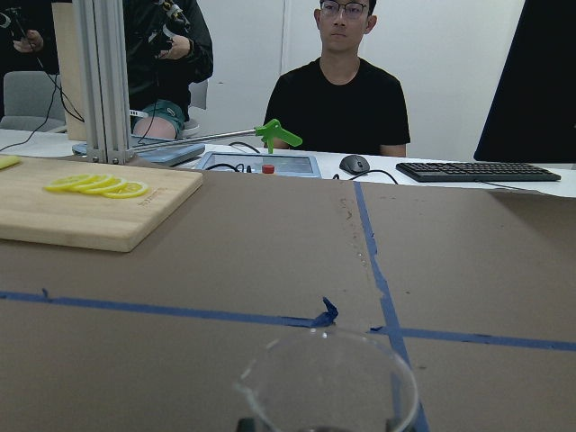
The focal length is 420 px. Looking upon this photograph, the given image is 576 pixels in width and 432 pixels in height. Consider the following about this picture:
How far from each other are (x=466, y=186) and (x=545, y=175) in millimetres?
287

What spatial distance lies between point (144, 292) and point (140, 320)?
39 mm

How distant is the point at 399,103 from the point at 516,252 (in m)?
1.04

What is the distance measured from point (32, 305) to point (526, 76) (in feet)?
2.39

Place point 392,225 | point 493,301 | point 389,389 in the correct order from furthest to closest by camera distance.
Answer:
point 392,225
point 493,301
point 389,389

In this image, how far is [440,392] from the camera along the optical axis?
0.25 meters

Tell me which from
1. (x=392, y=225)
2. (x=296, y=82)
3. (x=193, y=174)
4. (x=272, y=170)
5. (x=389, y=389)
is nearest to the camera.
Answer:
(x=389, y=389)

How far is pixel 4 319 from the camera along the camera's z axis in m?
0.29

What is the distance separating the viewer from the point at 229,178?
0.65 metres

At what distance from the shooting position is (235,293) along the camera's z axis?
34.4 centimetres

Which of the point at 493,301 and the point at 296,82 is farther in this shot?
the point at 296,82

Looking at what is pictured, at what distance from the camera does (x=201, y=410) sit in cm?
23.0

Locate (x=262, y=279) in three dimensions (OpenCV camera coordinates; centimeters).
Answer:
(-2.4, 5.8, 36.9)

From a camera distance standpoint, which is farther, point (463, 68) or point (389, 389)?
point (463, 68)

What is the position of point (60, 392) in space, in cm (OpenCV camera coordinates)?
(-12.9, 10.1, 23.5)

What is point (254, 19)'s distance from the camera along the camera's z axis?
7.828ft

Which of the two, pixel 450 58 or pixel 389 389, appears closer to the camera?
pixel 389 389

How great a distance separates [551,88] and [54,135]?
4.558ft

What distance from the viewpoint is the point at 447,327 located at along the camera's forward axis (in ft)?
1.05

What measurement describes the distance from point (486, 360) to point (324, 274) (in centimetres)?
15.0

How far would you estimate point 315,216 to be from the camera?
523mm

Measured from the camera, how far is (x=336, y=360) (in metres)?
0.23

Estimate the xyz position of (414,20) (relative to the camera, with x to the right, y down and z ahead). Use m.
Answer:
(0.710, -1.100, 2.354)
